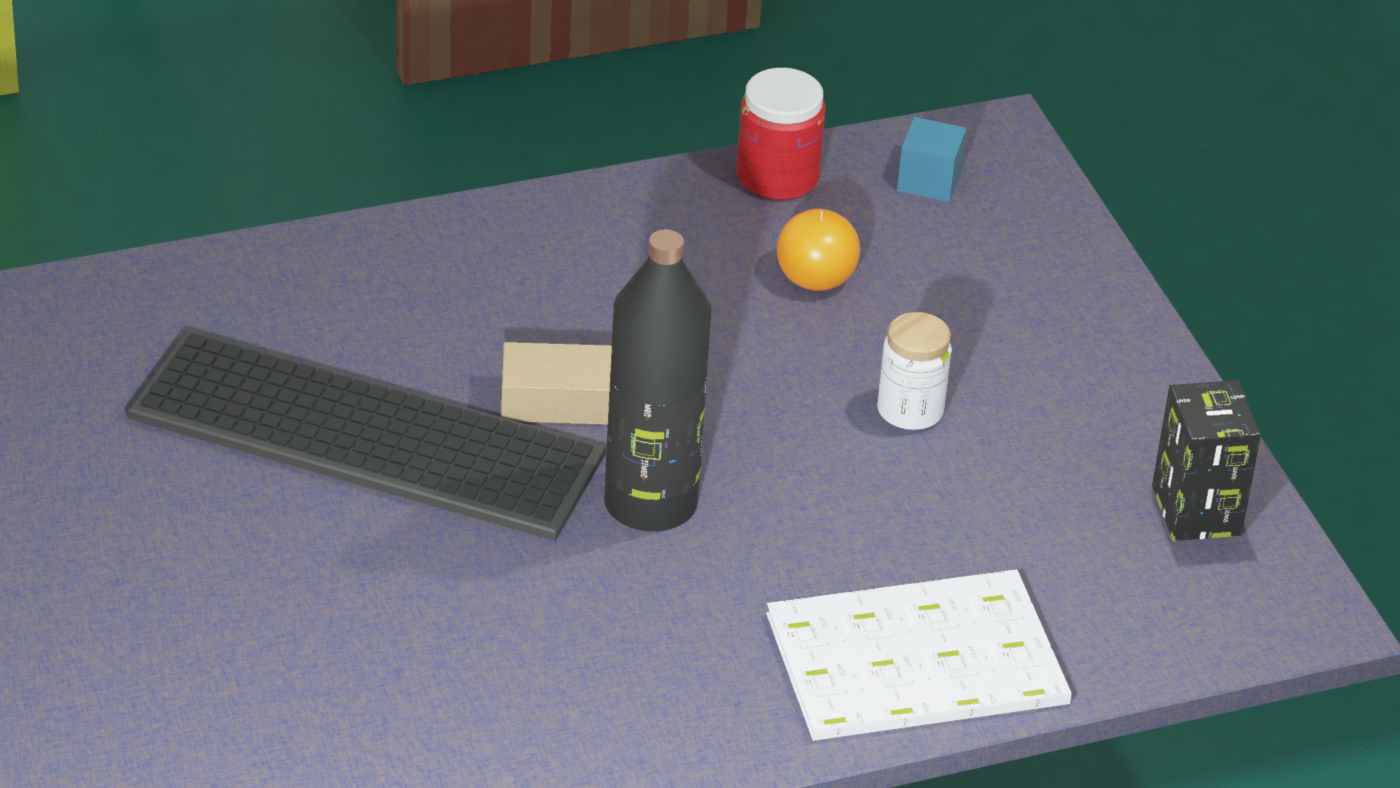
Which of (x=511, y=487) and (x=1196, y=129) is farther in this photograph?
(x=1196, y=129)

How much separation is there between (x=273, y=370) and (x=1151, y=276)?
2.926ft

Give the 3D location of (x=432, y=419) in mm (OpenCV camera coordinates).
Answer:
(-253, 24, 3737)

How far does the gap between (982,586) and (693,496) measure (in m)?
0.28

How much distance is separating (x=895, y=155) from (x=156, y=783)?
3.757ft

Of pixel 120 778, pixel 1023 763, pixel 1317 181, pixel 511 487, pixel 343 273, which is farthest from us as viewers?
pixel 1317 181

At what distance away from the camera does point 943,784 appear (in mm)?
4443

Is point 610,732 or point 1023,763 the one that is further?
point 1023,763

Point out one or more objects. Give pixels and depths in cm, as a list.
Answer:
- box [1206, 460]: 362.4 cm
- cube [931, 159]: 403.0 cm

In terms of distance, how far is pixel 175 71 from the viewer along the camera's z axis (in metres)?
5.37

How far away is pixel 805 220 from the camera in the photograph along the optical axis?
390.3 centimetres

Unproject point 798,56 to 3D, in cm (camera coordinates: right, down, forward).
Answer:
(13.7, -46.8, 547.5)

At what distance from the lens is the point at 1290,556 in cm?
368.0

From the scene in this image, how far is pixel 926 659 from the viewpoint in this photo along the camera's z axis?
3.53m

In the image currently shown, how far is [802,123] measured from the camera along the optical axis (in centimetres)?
398.5

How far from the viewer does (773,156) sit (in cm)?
400.3

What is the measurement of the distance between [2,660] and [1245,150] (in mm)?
2383

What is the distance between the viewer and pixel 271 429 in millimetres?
3714
